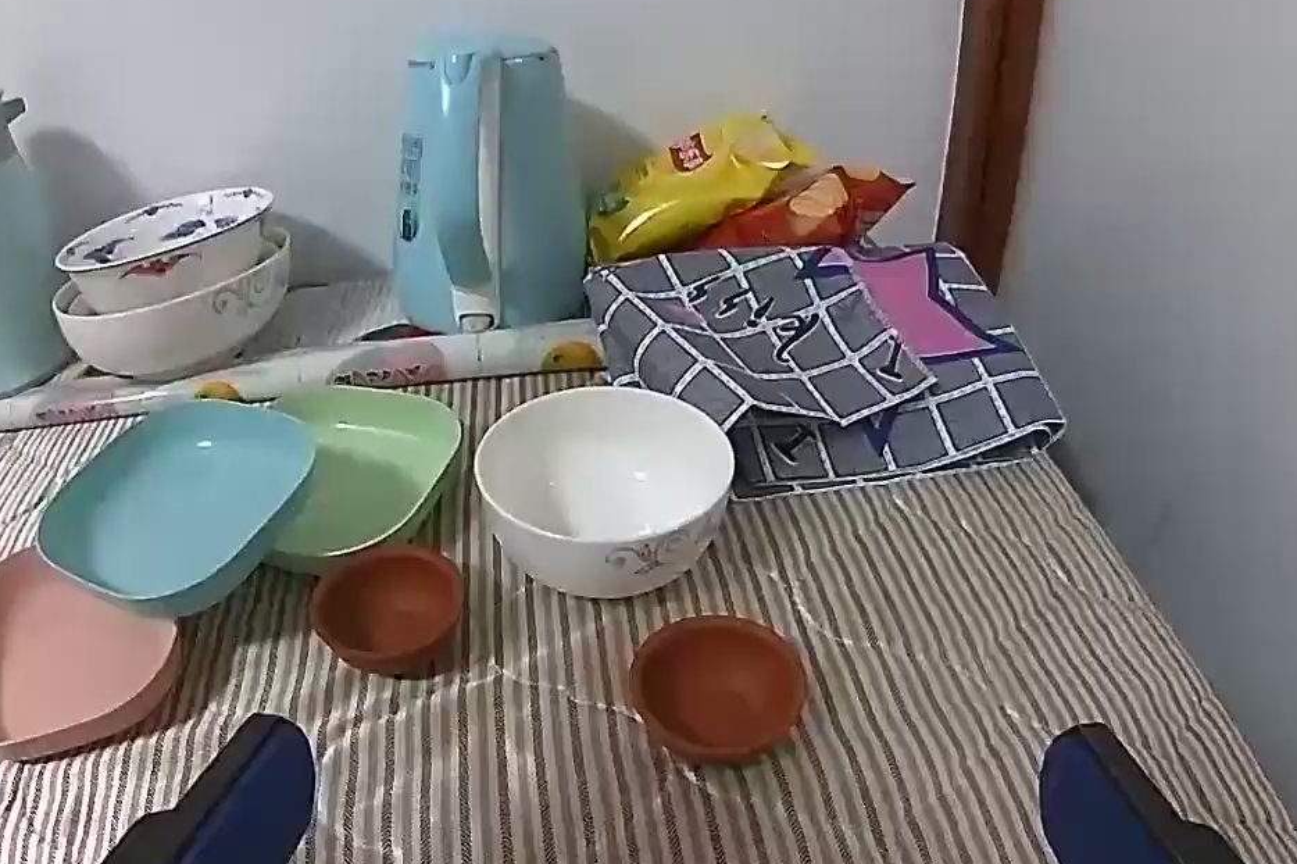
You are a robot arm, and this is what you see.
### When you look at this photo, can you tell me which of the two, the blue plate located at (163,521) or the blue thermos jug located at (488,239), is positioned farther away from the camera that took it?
The blue thermos jug

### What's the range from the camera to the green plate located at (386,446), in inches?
19.6 inches

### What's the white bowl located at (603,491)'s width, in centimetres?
11.8 centimetres

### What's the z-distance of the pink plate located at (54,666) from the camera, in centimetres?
34.4 centimetres

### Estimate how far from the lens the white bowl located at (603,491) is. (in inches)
17.7 inches

